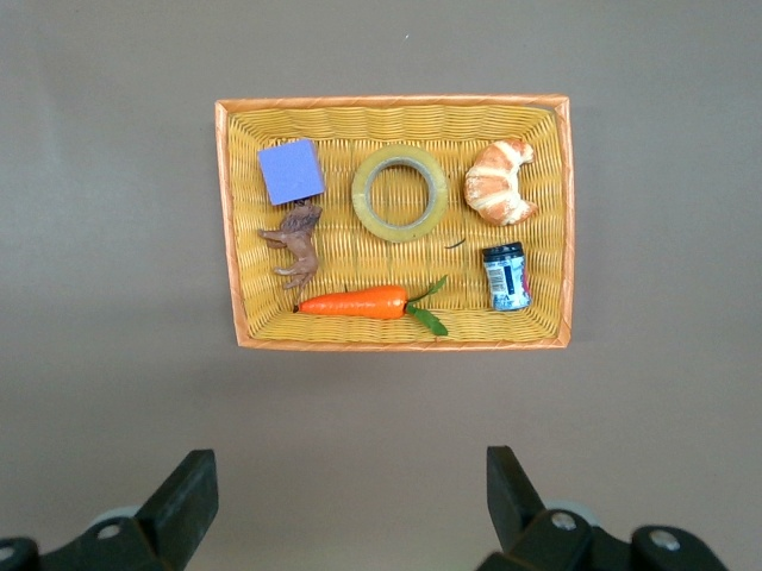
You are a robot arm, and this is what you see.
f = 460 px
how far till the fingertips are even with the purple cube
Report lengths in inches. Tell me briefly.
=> 14 inches more.
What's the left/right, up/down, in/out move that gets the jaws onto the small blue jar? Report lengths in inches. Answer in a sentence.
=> Shift 6 inches to the right, 2 inches up and 15 inches forward.
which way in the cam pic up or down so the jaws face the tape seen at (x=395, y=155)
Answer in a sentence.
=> Go up to aim at the tape.
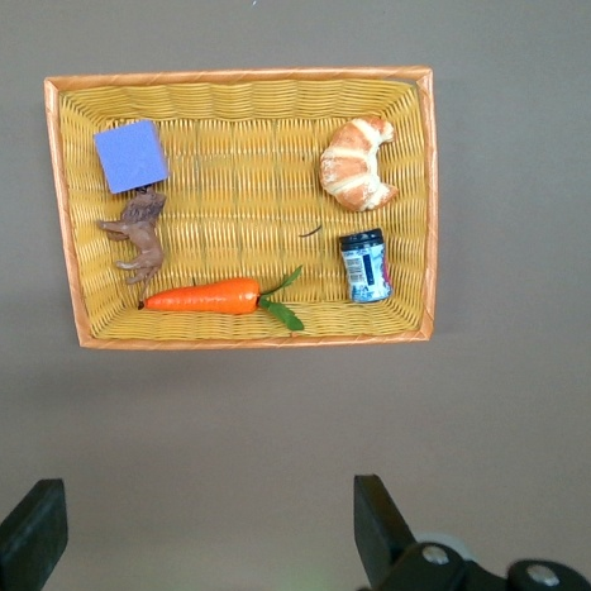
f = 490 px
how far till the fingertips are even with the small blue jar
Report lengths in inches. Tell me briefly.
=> 15 inches more.
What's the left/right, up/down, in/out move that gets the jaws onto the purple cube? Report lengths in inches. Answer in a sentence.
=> Shift 4 inches to the left, 7 inches up and 14 inches forward.
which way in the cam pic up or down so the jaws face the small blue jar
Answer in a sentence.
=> Go up to aim at the small blue jar.
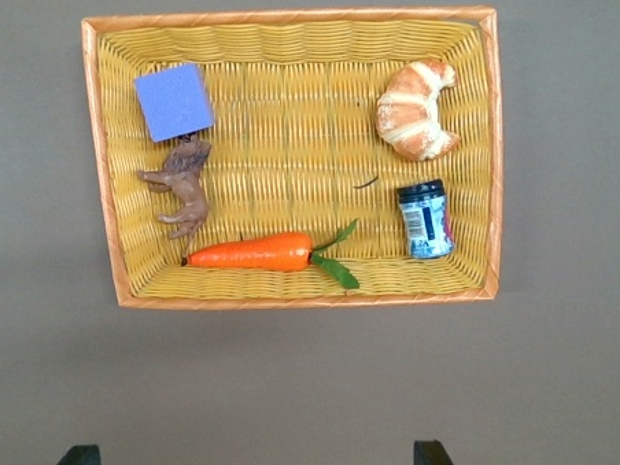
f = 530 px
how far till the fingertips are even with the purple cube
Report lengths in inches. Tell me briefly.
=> 14 inches more.
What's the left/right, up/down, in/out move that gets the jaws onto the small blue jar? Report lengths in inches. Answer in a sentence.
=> Shift 6 inches to the right, 3 inches up and 15 inches forward.
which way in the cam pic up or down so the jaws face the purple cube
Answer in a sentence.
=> Go up to aim at the purple cube.
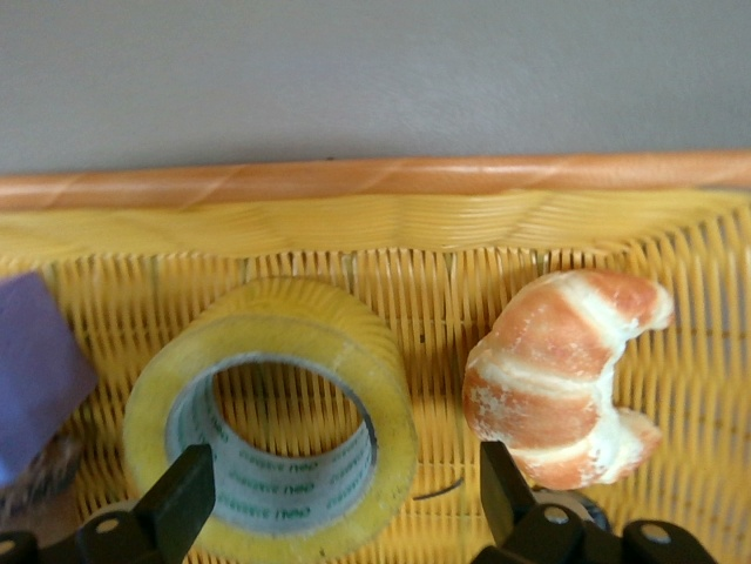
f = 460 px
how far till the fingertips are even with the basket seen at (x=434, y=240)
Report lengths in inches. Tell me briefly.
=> 1 inch more.
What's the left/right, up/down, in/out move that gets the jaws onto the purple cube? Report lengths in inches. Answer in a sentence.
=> Shift 5 inches to the left, 1 inch up and 1 inch forward.
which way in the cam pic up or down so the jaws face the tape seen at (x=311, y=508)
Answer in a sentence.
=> Go down to aim at the tape seen at (x=311, y=508).
